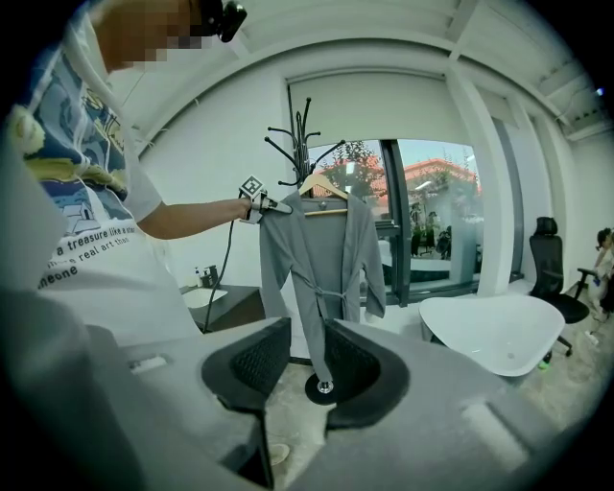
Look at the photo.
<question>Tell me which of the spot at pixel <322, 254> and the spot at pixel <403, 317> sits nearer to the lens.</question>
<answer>the spot at pixel <322, 254></answer>
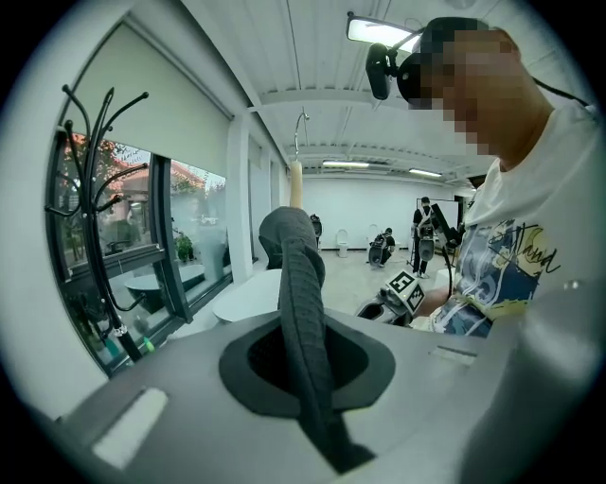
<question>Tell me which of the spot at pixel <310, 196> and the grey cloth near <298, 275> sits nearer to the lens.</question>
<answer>the grey cloth near <298, 275></answer>
